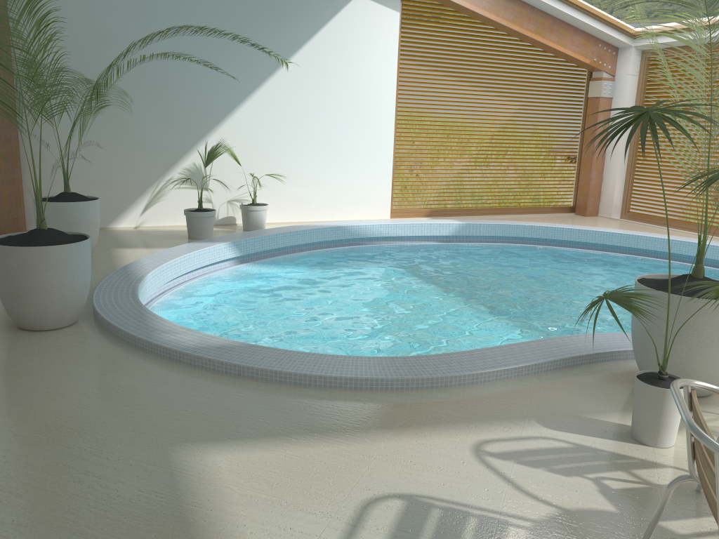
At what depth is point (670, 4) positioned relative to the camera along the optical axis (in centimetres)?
1516

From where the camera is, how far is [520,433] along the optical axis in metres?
3.23

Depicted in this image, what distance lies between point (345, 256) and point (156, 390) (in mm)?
5268

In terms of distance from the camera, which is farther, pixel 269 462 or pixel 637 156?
pixel 637 156

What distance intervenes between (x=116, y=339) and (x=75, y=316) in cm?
47

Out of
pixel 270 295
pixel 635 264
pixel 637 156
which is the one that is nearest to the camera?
pixel 270 295

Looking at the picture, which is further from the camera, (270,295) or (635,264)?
(635,264)

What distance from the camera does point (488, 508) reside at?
102 inches

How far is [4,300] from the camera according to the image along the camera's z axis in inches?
172

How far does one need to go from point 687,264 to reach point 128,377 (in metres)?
8.12

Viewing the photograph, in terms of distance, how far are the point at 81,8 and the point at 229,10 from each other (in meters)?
1.91

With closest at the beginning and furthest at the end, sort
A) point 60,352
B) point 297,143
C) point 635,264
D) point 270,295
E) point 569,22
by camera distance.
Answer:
point 60,352, point 270,295, point 635,264, point 297,143, point 569,22

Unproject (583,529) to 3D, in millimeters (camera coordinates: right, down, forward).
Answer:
(888, 1029, 2464)

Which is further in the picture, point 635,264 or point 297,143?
point 297,143

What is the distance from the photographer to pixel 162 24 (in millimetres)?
8367

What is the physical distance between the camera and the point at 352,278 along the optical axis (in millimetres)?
7425

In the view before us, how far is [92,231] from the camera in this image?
6709 mm

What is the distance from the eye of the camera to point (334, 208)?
9.98 metres

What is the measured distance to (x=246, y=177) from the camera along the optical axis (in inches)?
366

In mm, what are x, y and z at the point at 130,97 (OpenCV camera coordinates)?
(-3086, -2318, 8407)

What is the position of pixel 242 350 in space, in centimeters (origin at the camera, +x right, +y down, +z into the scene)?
(-76, 53, 403)

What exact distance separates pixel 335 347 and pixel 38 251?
2307mm

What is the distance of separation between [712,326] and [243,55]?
7.32 m
